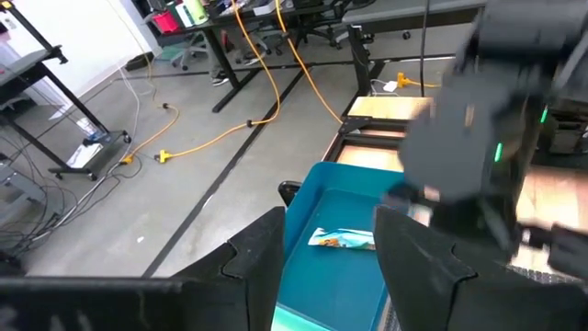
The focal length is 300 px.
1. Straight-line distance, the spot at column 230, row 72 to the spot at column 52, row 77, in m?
1.49m
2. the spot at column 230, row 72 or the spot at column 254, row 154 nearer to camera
the spot at column 254, row 154
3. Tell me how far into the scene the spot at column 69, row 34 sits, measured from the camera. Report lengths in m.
3.87m
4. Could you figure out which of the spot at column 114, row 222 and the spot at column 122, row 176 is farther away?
the spot at column 122, row 176
